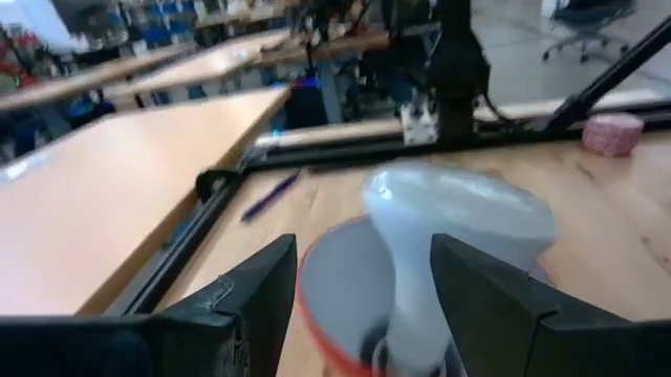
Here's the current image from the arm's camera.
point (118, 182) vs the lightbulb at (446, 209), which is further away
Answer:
I think point (118, 182).
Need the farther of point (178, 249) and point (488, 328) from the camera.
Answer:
That's point (178, 249).
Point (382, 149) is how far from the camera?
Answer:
The camera is 56.1 cm from point (382, 149).
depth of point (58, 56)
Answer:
349.8 cm, roughly.
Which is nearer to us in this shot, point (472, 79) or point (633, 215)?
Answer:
Point (633, 215) is nearer the lens.
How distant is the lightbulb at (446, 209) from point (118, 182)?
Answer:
It comes to 73.1 cm.
